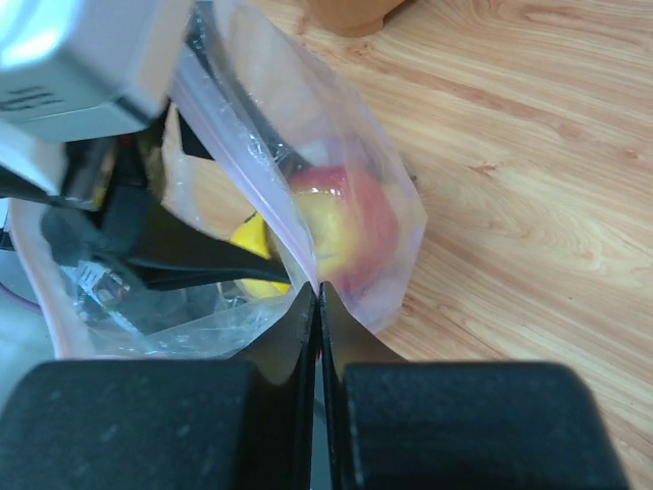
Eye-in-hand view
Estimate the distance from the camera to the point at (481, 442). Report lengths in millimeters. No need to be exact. 29mm
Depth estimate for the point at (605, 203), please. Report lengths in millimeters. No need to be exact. 317mm
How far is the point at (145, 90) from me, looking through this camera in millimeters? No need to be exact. 80mm
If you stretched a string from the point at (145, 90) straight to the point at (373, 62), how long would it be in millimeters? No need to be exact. 392mm
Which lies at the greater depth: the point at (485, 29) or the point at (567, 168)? The point at (485, 29)
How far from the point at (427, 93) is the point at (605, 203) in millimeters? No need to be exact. 188mm
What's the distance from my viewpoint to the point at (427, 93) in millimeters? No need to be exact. 394mm
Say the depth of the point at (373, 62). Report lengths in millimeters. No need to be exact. 424mm
